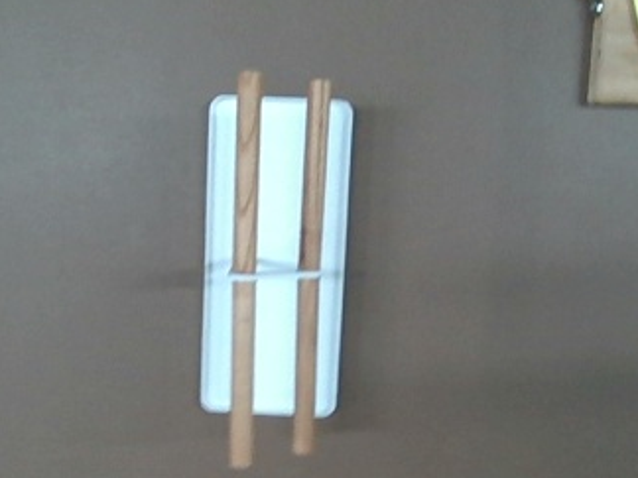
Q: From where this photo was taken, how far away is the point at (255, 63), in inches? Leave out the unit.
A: 22.9
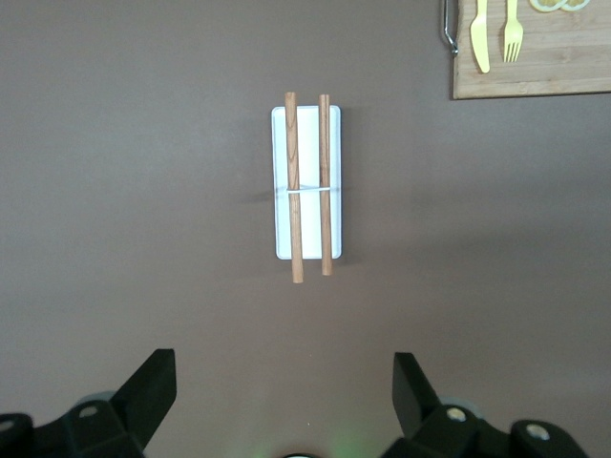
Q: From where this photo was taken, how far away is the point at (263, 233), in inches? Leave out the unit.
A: 23.9
